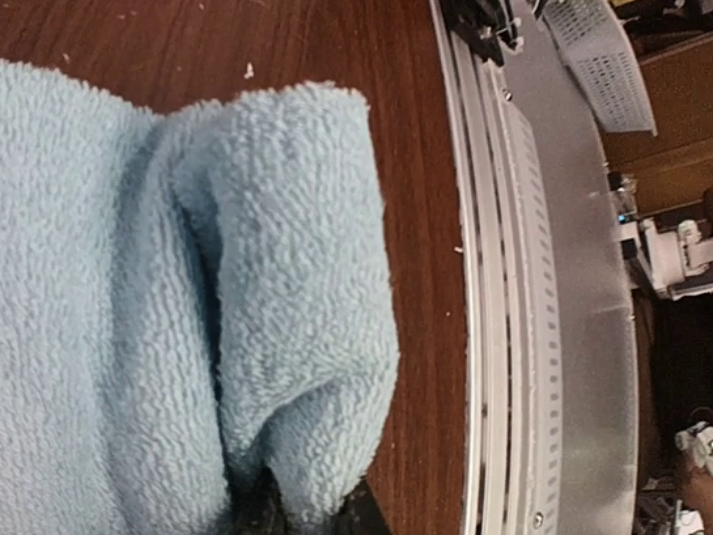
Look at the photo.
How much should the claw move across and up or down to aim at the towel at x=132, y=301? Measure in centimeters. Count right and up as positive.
[-3.4, +4.7]
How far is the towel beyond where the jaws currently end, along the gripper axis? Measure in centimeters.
0.6
